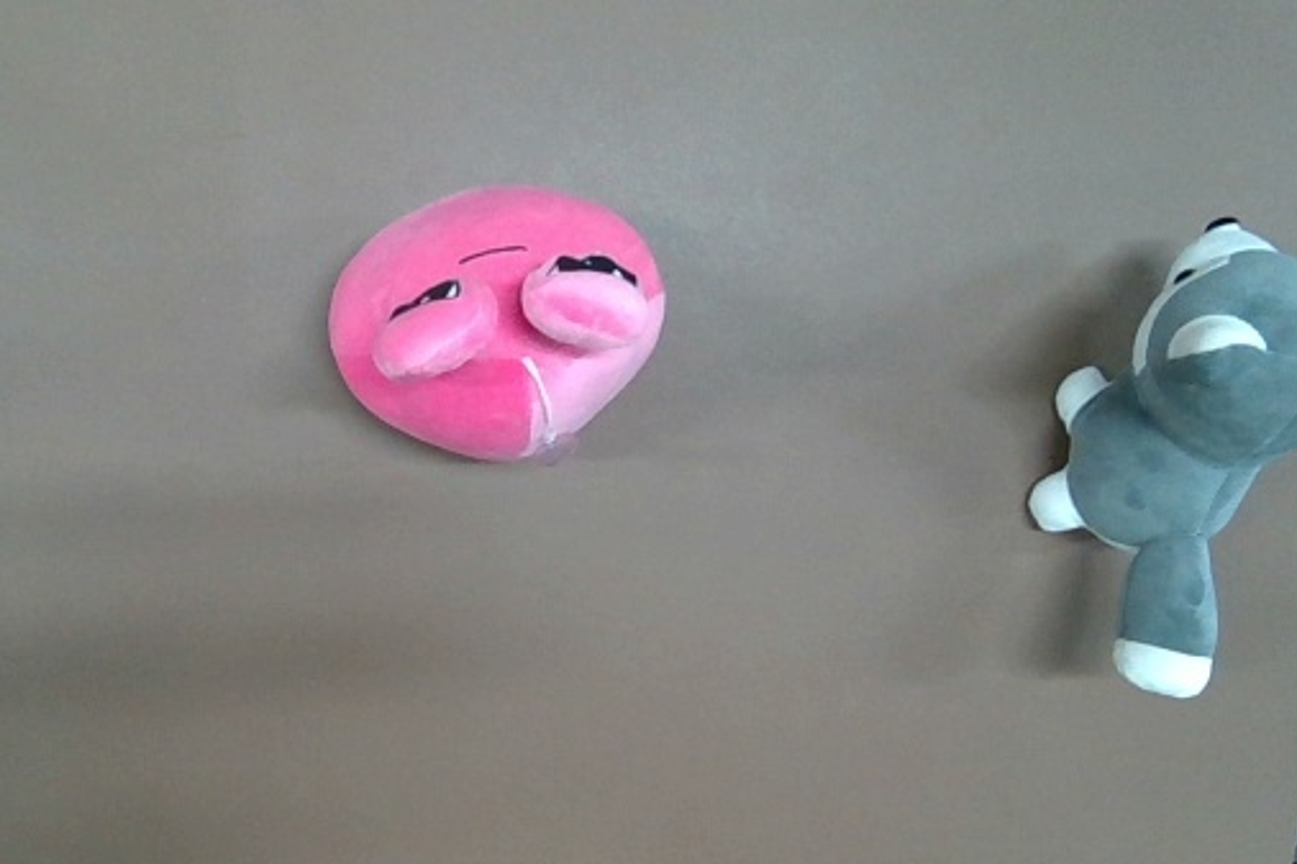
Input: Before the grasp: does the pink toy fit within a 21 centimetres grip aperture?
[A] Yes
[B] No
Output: A
